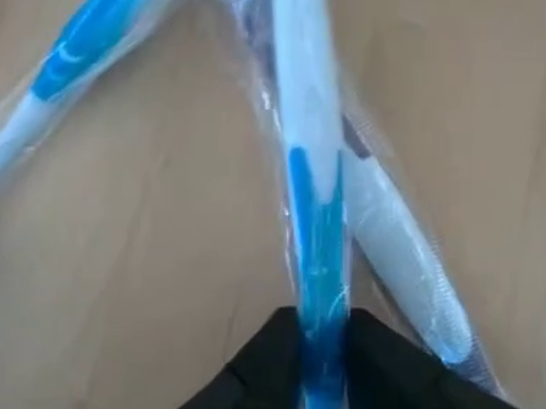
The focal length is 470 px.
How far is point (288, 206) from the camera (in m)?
0.106
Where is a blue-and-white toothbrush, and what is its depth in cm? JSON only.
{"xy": [306, 64], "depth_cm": 10.5}
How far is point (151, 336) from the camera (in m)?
0.104
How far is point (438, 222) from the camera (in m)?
0.107
